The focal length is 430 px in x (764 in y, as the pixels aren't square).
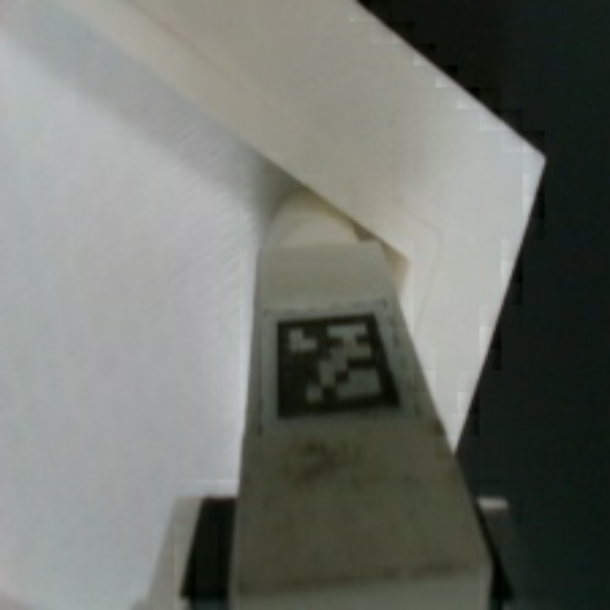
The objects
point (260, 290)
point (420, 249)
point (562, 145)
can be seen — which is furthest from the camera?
point (562, 145)

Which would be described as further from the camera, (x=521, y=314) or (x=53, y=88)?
(x=521, y=314)

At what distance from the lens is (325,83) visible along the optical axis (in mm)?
103

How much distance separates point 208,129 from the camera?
127mm

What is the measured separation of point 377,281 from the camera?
90 millimetres

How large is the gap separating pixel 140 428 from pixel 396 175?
96mm

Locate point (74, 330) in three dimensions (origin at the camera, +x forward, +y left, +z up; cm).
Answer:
(13.7, 7.4, -0.5)

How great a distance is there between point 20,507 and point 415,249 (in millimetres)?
140

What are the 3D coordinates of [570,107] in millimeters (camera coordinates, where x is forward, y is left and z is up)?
(135, -82, 34)

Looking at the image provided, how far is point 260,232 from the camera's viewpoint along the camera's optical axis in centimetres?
13.3

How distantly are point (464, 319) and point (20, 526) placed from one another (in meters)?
0.152

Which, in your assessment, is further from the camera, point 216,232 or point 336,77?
point 216,232

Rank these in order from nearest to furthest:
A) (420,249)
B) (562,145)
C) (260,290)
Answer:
(260,290) < (420,249) < (562,145)

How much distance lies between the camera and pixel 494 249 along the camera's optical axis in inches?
4.52

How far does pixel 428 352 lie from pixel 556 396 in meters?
0.067

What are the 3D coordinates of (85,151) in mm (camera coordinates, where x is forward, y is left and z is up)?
(126, 65, 24)

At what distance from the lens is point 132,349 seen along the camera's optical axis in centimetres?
13.9

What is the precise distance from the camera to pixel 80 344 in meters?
0.138

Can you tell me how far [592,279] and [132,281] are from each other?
15.2 cm

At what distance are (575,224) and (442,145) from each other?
0.065m

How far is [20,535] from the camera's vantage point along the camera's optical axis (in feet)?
0.493

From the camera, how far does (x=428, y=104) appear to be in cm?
10.6

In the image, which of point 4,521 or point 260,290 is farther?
point 4,521
